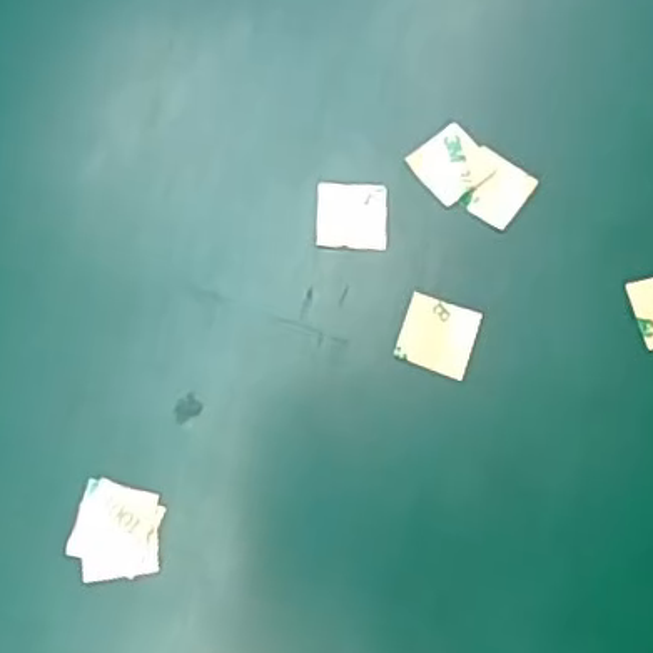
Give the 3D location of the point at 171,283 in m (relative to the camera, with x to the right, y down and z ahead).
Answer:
(-0.034, -0.010, 0.211)

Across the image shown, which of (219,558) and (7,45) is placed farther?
(7,45)

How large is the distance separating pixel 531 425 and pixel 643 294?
3.8cm

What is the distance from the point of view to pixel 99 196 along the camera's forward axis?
0.708 feet

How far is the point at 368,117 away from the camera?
0.728 ft

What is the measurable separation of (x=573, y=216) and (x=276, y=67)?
7.7 centimetres

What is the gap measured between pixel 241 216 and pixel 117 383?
46 mm

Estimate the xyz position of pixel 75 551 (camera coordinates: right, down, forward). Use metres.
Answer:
(-0.050, 0.045, 0.195)

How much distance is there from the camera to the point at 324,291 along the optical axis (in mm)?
211

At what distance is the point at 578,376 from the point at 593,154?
52mm

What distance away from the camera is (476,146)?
0.721ft

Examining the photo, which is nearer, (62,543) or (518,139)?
(62,543)

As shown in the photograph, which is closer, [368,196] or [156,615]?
[156,615]

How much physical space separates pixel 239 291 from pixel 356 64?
62 millimetres

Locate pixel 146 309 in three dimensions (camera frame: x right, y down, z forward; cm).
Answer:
(-3.9, -0.4, 20.9)

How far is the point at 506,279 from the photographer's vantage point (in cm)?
21.2

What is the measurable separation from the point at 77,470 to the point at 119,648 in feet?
0.117

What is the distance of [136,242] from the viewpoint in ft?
0.696

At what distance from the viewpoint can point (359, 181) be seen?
21.7 cm

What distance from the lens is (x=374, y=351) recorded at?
20.8 centimetres

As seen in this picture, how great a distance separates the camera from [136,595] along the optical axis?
194 millimetres
